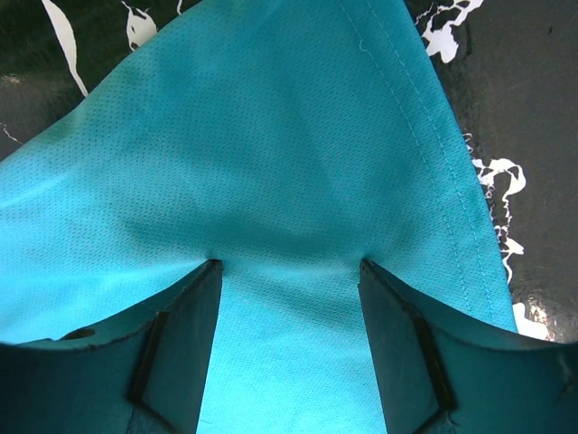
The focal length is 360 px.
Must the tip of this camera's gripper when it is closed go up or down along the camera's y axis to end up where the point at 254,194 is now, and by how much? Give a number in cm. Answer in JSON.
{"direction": "up", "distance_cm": 2.9}

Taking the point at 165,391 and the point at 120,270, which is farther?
the point at 120,270

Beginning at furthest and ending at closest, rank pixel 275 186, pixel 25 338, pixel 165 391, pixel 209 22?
pixel 25 338 → pixel 275 186 → pixel 209 22 → pixel 165 391

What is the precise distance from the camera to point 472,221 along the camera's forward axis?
139 mm

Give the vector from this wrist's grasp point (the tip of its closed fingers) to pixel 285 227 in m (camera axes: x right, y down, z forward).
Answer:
(-0.001, -0.017, -0.012)

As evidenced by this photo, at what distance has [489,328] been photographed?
0.077 metres

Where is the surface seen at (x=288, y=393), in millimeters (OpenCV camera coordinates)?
(-2, 87, 177)

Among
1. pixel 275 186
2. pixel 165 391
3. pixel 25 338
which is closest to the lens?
pixel 165 391

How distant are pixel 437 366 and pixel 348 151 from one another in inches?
3.17

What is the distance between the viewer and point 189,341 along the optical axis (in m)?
0.102

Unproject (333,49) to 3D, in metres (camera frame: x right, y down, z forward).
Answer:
(0.013, -0.056, 0.114)

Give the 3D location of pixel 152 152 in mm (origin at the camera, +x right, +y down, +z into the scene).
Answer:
(-51, -25, 127)

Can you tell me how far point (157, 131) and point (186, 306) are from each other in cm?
6.3

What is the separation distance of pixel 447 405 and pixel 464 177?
9.1 centimetres

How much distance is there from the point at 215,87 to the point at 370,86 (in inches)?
2.07

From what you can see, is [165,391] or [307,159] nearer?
[165,391]

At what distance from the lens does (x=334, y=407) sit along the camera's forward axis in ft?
0.591

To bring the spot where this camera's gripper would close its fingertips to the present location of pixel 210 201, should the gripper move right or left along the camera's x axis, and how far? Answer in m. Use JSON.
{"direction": "left", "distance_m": 0.029}

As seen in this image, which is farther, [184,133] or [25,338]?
[25,338]

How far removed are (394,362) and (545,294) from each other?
0.100 m

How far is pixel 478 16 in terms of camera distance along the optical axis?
0.111 meters

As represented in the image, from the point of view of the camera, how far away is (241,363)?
0.551 feet

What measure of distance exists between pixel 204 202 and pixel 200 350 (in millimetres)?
53

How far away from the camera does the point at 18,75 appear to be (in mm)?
126

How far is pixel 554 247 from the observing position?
144 millimetres

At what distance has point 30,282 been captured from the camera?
147 millimetres

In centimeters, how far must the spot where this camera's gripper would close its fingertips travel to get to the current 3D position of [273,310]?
2.1
